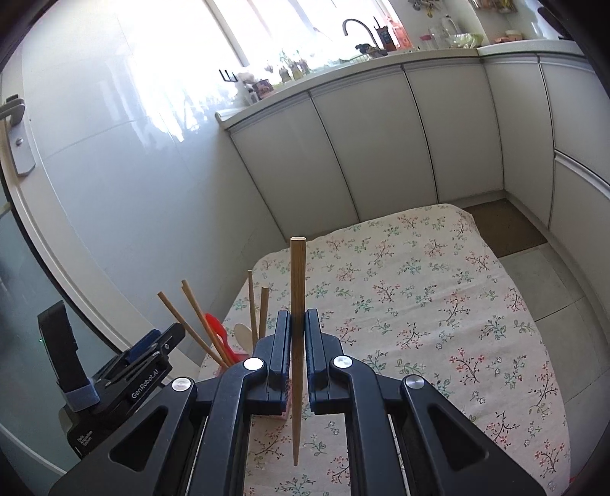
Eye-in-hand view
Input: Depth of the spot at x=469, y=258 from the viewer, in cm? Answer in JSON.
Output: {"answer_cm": 37}
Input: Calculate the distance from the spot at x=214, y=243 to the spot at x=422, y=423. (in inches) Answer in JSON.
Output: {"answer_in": 30}
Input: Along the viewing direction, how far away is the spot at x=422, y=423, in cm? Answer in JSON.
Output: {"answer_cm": 5}
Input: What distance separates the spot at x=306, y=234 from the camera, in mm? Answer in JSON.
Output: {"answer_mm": 1196}
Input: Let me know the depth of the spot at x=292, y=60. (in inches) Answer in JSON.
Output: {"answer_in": 43}
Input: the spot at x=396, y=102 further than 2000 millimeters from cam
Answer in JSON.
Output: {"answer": false}
